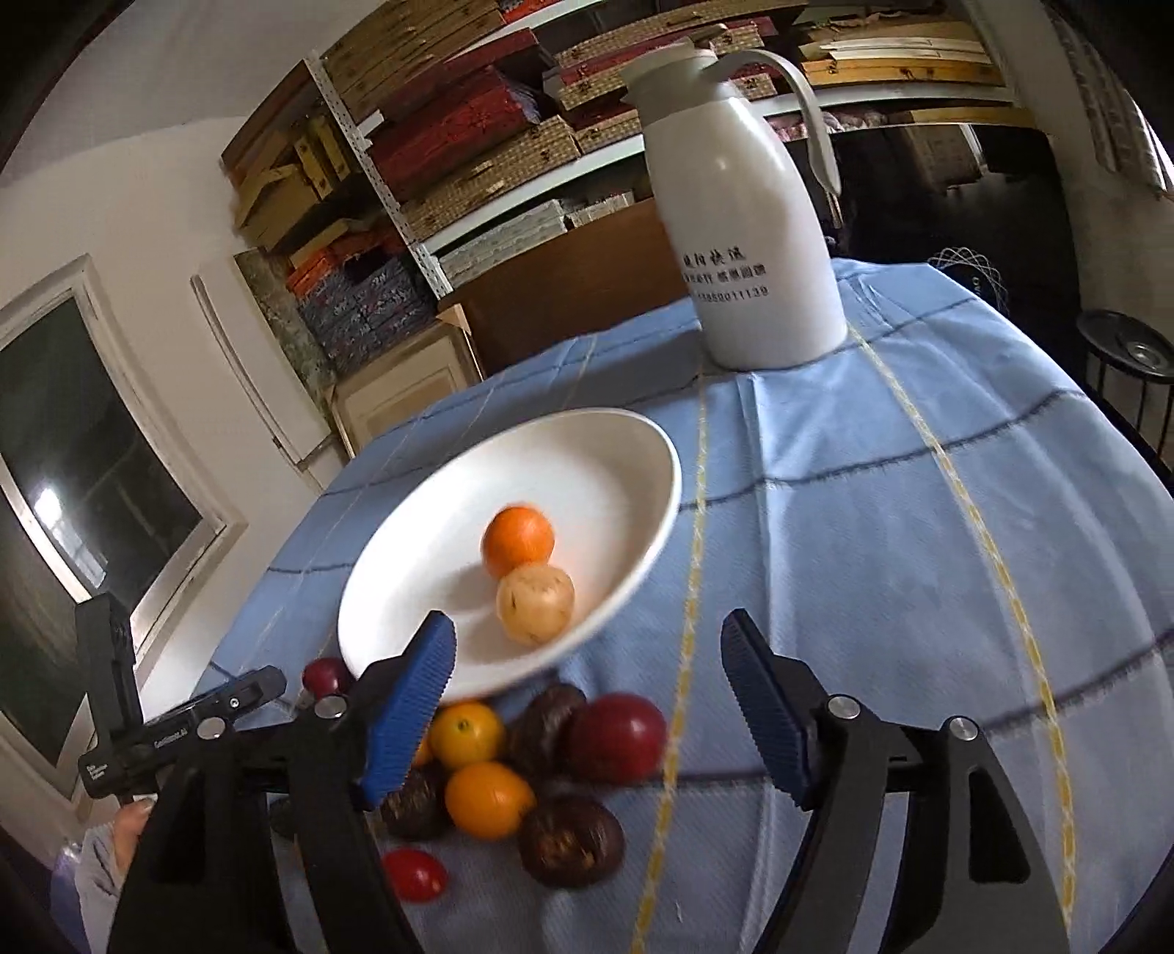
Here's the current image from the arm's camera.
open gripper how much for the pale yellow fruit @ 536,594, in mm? approximately 39mm
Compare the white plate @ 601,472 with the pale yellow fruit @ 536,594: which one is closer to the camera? the pale yellow fruit
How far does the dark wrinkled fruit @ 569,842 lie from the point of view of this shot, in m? approximately 0.128m
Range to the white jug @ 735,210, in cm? approximately 28.5cm
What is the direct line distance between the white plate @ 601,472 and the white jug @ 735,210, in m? approximately 0.234m
